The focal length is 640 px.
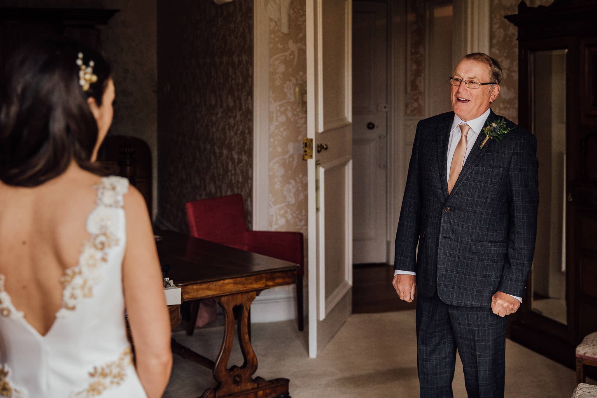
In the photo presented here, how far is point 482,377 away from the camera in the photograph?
2.29 meters

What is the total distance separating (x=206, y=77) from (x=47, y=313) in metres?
4.65

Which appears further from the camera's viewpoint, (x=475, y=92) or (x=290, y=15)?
(x=290, y=15)

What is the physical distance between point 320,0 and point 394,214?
3089 millimetres

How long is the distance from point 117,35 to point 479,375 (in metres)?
6.42

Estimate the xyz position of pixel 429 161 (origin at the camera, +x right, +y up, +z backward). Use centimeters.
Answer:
(49, 14, -238)

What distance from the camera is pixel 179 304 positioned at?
258 cm

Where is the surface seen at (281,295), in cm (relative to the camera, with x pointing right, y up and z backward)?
(-12, -70, -461)

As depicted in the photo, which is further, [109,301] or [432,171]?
[432,171]

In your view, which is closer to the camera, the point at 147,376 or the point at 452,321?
the point at 147,376

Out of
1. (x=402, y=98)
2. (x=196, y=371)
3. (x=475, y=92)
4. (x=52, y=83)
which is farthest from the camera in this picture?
(x=402, y=98)

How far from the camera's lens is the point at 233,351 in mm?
3994

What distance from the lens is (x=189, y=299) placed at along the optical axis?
9.06ft

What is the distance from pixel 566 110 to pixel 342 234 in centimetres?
158

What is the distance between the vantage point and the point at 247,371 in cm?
315

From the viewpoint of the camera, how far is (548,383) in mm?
3367

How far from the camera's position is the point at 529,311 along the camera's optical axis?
388 cm

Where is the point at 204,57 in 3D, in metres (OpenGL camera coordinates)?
(-0.84, 1.27, -5.72)

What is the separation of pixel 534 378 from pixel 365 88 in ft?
11.1

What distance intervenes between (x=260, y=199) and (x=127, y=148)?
3.26 ft

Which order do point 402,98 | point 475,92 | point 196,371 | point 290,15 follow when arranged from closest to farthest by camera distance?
point 475,92, point 196,371, point 290,15, point 402,98

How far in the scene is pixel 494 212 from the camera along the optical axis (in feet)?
7.42

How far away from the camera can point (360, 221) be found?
625 cm
